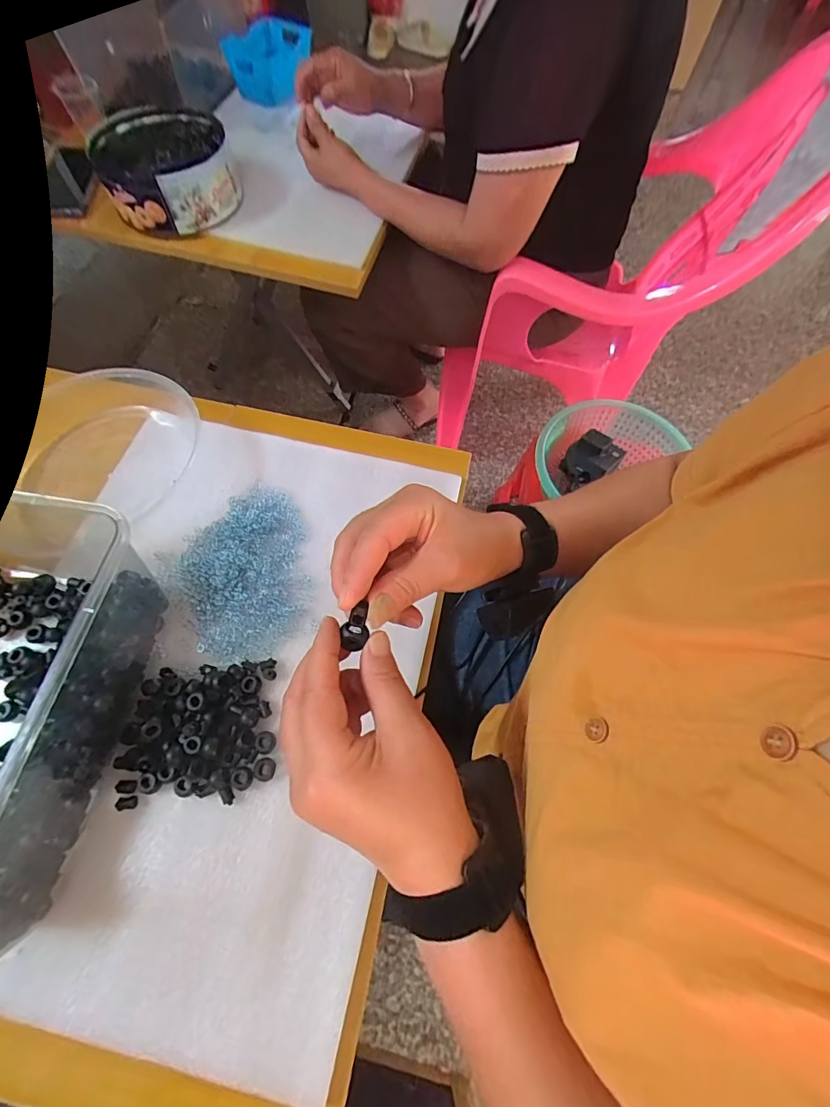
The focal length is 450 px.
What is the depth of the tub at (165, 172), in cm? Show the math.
Opposite edges: (94, 172), (236, 172)
True size ~ 21.2 cm
Size in pixels = 236 - 94 = 142 px
Distance from the camera = focal length * true size / size in pixels = 450 * 21.2 / 142 = 67.2 cm
